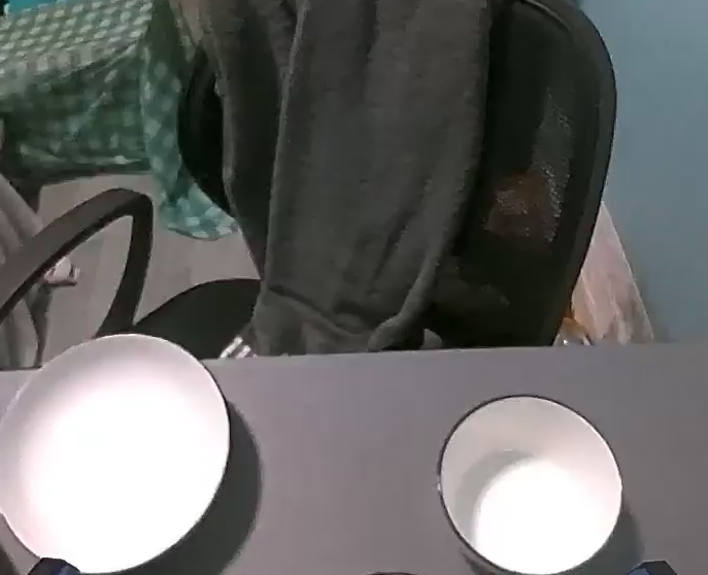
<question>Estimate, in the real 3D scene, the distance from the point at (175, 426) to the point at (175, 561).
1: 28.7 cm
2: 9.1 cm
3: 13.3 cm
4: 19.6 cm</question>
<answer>2</answer>
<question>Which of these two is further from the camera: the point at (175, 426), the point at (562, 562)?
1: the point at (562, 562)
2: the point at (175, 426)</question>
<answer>2</answer>
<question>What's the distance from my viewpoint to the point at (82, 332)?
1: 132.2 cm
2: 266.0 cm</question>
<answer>1</answer>
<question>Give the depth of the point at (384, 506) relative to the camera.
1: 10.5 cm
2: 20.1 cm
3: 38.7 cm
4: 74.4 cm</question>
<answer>3</answer>
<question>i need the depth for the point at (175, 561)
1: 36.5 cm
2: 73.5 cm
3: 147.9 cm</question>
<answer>1</answer>
